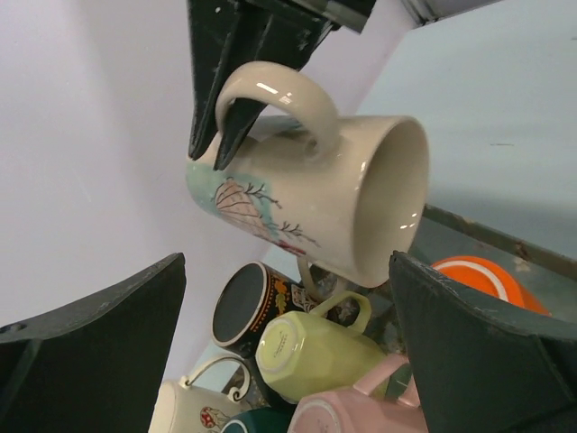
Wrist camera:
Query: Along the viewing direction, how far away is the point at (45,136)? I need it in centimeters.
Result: The camera is 46.4 cm from the point at (45,136).
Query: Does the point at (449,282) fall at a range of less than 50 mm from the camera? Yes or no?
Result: No.
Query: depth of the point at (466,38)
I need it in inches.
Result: Estimated at 20.5 in.
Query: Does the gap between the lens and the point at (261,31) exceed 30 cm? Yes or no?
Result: No.
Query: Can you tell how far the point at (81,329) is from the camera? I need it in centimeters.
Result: It's roughly 7.7 cm from the lens.
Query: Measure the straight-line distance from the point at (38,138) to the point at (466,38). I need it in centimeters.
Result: roughly 62.1 cm
